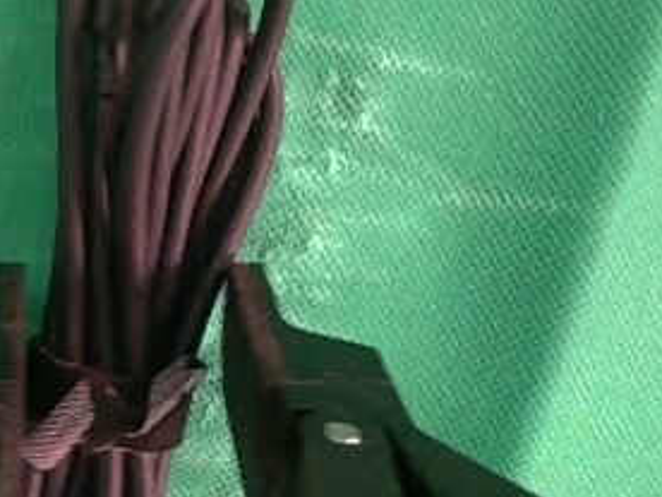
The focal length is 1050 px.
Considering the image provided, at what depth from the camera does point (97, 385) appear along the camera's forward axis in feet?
0.483

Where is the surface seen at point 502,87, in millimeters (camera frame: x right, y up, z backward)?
(27, 26, -185)

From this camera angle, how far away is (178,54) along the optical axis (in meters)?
0.144

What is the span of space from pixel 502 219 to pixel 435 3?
3.8 cm

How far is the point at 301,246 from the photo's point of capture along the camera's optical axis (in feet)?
0.595

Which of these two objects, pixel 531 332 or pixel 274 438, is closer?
pixel 274 438

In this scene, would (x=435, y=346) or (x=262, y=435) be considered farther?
(x=435, y=346)

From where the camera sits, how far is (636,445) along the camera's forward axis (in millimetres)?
203

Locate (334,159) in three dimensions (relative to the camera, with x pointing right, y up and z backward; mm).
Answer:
(0, 15, -180)

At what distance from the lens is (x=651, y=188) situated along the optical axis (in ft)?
0.638

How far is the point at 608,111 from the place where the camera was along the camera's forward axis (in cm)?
19.0

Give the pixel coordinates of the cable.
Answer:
[147, 123]

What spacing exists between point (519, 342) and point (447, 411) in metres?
0.017

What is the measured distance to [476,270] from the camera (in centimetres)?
18.9

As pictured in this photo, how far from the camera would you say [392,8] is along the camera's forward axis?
17.8 cm

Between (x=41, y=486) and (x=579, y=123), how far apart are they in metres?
0.107

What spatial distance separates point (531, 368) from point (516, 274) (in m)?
0.017
